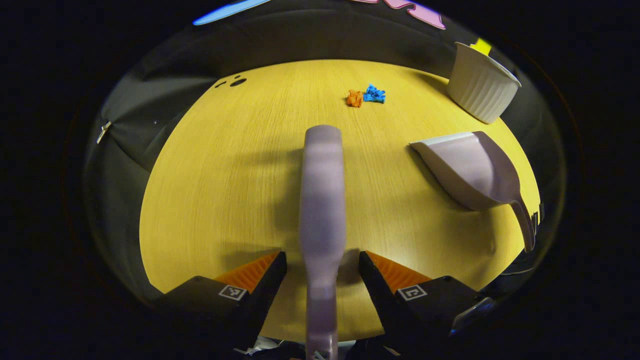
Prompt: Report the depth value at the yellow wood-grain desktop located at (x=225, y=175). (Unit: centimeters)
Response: 20.6

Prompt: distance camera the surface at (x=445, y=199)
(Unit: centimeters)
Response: 16.8

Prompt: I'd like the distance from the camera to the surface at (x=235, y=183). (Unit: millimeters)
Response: 199

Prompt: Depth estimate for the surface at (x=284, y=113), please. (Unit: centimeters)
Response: 25.2

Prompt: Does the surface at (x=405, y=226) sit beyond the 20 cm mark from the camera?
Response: No.

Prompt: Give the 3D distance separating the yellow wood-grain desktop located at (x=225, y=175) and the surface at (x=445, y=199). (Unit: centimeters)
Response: 31.5

